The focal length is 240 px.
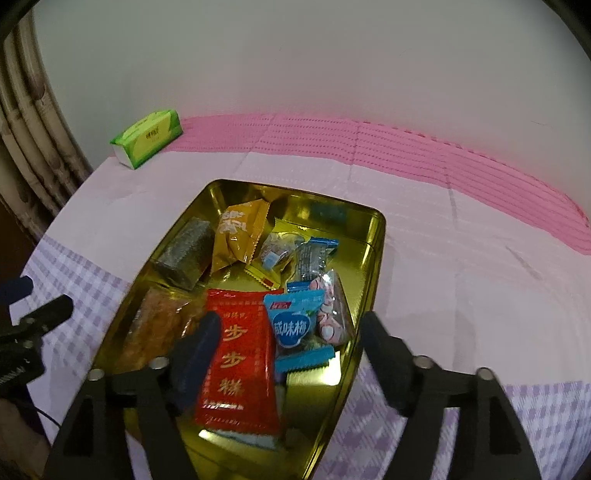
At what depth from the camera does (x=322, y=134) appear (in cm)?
36.4

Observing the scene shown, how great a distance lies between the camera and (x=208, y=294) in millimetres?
179

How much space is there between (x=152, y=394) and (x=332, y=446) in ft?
0.47

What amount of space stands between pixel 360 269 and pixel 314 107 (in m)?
0.33

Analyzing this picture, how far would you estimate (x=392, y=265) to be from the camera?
0.702ft

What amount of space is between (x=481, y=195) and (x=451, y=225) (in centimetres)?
11.2

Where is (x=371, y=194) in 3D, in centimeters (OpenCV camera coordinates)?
(9.2, -5.5, 27.3)

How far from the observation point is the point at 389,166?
309mm

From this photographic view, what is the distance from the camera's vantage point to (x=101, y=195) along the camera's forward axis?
0.33 metres

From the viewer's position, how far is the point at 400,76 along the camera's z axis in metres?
0.30

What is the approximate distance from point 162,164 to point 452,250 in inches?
17.76

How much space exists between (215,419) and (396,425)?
0.434 feet

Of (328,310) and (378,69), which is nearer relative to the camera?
(328,310)

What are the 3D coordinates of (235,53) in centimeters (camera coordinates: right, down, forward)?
(-11.0, -35.8, 34.0)

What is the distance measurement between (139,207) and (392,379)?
0.36 metres

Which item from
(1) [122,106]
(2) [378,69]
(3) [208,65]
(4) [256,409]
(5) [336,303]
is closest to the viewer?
(4) [256,409]

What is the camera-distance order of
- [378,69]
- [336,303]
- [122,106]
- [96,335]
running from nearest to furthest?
[336,303]
[96,335]
[378,69]
[122,106]

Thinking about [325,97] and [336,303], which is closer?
[336,303]

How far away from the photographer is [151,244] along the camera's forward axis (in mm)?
248

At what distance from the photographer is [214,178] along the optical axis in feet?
1.03

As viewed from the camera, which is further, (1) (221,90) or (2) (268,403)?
(1) (221,90)

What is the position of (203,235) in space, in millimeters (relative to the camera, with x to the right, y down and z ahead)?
(-82, -5, 203)

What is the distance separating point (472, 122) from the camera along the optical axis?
11.83 inches
